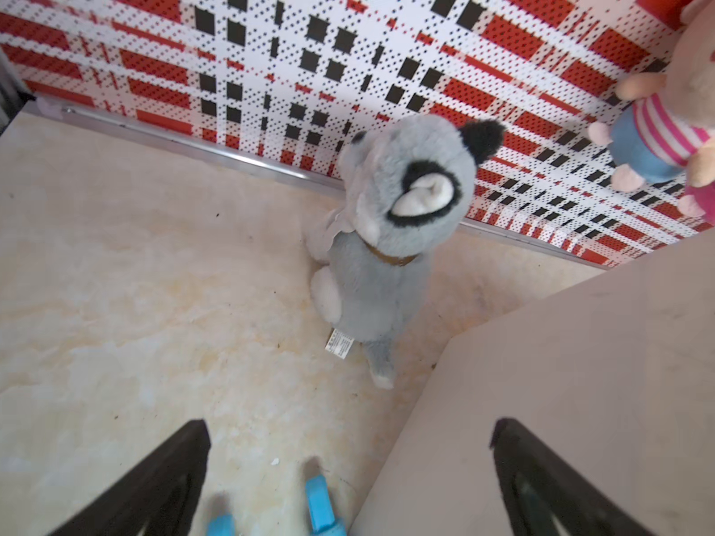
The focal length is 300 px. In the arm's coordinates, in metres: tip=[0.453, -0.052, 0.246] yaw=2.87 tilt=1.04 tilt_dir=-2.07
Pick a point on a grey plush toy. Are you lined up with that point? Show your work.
Grey plush toy: at (409, 166)
Spot straight below the gripper: (261, 446)
Gap right in the picture ≈ 0.055 m
Gap up in the picture ≈ 0.159 m
Picture right, in the arm's axes = (cos(yaw), sin(yaw)) = (cos(2.87), sin(2.87)) = (-0.963, 0.268)
Picture up, in the arm's axes = (-sin(yaw), cos(yaw)) = (-0.268, -0.963)
Move = gap right * picture right + gap up * picture up = 0.055 * (-0.963, 0.268) + 0.159 * (-0.268, -0.963) = (-0.096, -0.138) m
New position = tip + move = (0.453, -0.052) + (-0.096, -0.138) = (0.357, -0.190) m
Distance to move = sqrt((-0.096)^2 + (-0.138)^2) = 0.168 m
Lined up (within 0.02 m)? 0.168 >= 0.02, so no
